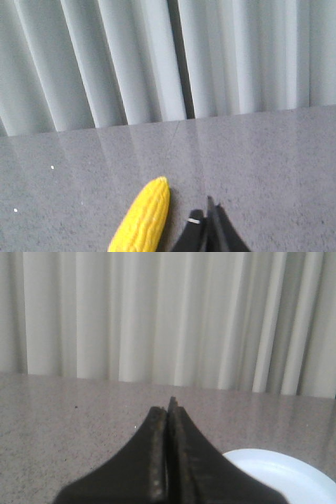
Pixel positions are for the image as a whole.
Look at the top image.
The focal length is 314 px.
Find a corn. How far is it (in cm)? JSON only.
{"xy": [140, 228], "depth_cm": 34.5}
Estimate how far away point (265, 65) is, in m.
0.75
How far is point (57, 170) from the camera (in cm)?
61.5
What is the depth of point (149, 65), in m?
0.77
